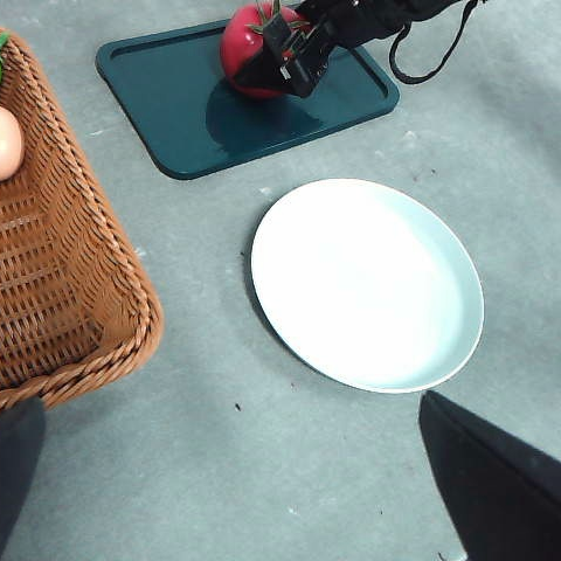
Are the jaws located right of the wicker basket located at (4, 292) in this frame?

Yes.

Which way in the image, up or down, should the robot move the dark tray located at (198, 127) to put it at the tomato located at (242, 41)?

up

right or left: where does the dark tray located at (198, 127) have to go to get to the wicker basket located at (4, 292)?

left

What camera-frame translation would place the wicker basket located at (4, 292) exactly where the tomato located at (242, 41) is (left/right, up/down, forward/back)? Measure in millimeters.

162 right, 212 up and 94 forward

